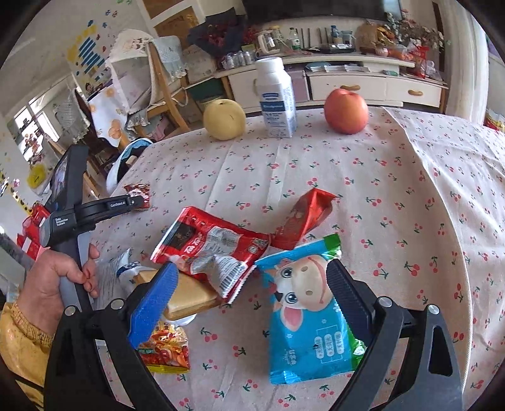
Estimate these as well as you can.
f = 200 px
**If the blue cartoon-cow pack is handed over to where the orange packet at 164,348 sits, which way does it travel in the image, right or left?**
left

**Taking the top-left corner as the origin, which would have the maximum y pixel coordinate, the orange packet at 164,348 or the folded red wrapper?**
the orange packet

**Which way does the folded red wrapper slide in the picture if it's pulled toward the tan biscuit, left or right?**
left

**If the robot collected items in top-down order as shown in the photo, which of the blue cartoon-cow pack or the folded red wrapper would be collected earlier?**
the folded red wrapper

**If the image were flipped so that up becomes down, which side of the orange packet at 164,348 would the blue cartoon-cow pack be on, left or right?**
right

